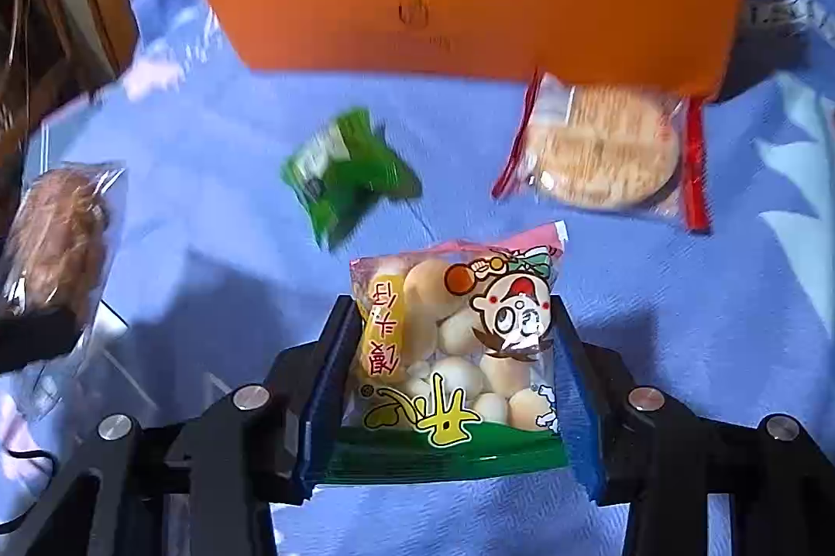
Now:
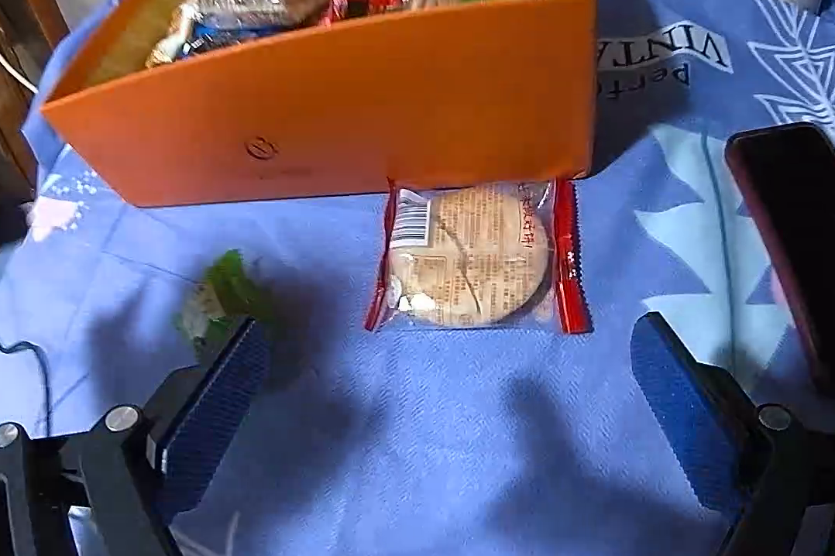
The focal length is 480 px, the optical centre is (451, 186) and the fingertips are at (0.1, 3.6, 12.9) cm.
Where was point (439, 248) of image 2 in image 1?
[577, 130]
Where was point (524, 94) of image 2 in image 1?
[678, 1]
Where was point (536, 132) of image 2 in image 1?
[679, 45]
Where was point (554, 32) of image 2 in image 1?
out of view
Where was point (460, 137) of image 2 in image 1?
[606, 37]
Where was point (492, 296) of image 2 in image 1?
[624, 180]
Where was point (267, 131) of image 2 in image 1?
out of view
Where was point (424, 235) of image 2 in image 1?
[564, 115]
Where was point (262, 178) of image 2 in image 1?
[400, 50]
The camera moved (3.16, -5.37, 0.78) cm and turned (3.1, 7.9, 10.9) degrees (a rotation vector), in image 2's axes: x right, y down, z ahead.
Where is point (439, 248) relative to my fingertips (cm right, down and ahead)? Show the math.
In image 1: (577, 130)
Lens distortion: small
Corrected for the turn = (577, 130) rotated by (-3.1, -7.9, -10.9) degrees = (498, 141)
Disparity in y = 141 - 248 = -107 px
Pixels from centre = 141 - 186 = -45 px
Depth = (focal length * move down - pixels from centre * move ahead) / disparity = (480 * (-5.37) - (-45) * 0.78) / (-107) = (-2577.6 - (-35.1)) / (-107) = -2542.5 / (-107) = 23.8 cm
Right of the camera = (x - centre x) * depth / focal length = (439 - 451) * 23.8 / 480 = -0.6 cm
Down from the camera = (y - centre y) * depth / focal length = (248 - 186) * 23.8 / 480 = 3.1 cm
Offset = (right, down, depth) - fingertips = (-0.6, 3.1, 23.8) - (0.1, 3.6, 12.9) = (-0.7, -0.5, 10.9) cm
Between the fingers? no
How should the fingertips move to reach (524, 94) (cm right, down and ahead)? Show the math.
In image 1: (678, 1)
Lens distortion: too large to triangulate
Depth by eye ~ 20.8 cm
Right of the camera = (x - centre x) * depth / focal length = (524 - 451) * 20.8 / 480 = 3.2 cm
Down from the camera = (y - centre y) * depth / focal length = (94 - 186) * 20.8 / 480 = -4.0 cm
Offset = (right, down, depth) - fingertips = (3.2, -4.0, 20.8) - (0.1, 3.6, 12.9) = (3.1, -7.6, 7.9) cm
Between the fingers? no
